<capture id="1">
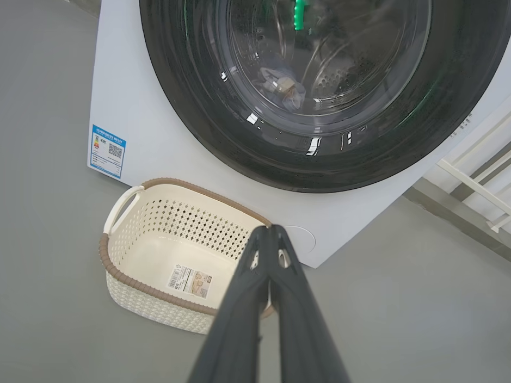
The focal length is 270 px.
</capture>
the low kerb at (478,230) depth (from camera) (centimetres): 127.8
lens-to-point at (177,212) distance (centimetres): 53.4
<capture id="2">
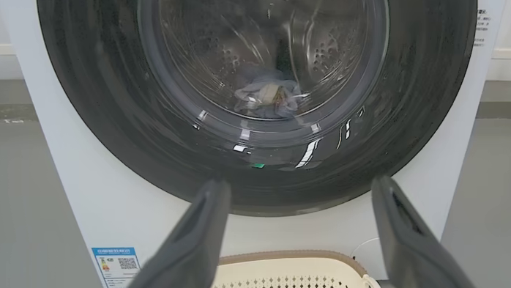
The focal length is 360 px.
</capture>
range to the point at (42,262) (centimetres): 73.2
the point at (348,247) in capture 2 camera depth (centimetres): 57.1
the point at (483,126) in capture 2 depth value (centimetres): 115.0
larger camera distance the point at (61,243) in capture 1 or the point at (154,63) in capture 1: point at (61,243) in capture 1
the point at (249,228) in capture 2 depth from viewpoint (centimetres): 55.3
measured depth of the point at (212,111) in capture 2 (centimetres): 49.5
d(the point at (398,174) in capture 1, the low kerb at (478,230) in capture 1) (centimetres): 125.5
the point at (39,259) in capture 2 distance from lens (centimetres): 73.9
